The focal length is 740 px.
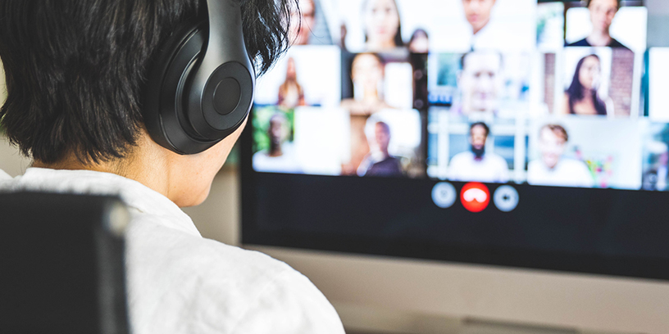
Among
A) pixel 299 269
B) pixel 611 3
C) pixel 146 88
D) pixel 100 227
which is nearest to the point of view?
pixel 100 227

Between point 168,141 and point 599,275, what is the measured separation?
2.31 ft

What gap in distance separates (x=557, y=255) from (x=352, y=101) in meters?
0.37

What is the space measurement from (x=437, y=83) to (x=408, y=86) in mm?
43

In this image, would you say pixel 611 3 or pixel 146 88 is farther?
pixel 611 3

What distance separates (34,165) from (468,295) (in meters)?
0.69

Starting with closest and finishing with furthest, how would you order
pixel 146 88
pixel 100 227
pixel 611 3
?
1. pixel 100 227
2. pixel 146 88
3. pixel 611 3

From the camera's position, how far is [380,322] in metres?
1.39

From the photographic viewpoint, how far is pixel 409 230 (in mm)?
1119

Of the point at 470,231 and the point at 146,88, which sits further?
the point at 470,231

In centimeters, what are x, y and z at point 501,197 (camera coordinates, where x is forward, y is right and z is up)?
(106, 24, -4)

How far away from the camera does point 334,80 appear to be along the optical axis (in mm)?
1126

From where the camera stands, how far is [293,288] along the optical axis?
0.40 metres

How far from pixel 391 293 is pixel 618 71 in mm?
463

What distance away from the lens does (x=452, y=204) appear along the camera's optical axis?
1090 mm

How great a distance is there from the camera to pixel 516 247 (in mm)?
1063

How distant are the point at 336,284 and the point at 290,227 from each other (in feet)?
0.40

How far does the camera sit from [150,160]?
0.58 metres

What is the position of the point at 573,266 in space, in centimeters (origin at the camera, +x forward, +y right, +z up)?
(103, 34, -14)

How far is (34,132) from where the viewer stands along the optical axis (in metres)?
0.56

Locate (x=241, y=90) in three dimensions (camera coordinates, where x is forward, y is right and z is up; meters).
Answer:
(0.58, -0.07, 0.06)

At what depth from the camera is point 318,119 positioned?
1.15 meters

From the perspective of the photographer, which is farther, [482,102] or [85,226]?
[482,102]
